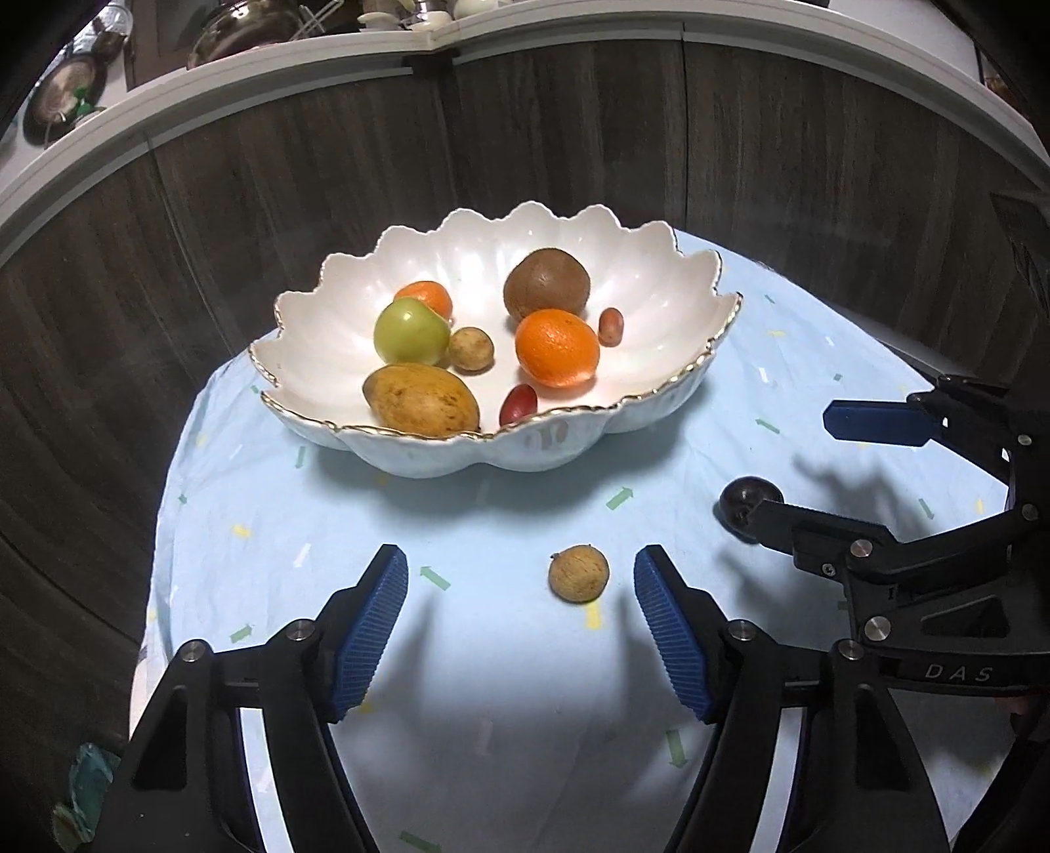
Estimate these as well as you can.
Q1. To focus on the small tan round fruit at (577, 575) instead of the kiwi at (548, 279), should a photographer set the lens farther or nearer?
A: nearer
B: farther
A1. A

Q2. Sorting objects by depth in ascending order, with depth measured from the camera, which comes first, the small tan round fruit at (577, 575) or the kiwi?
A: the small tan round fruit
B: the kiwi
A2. A

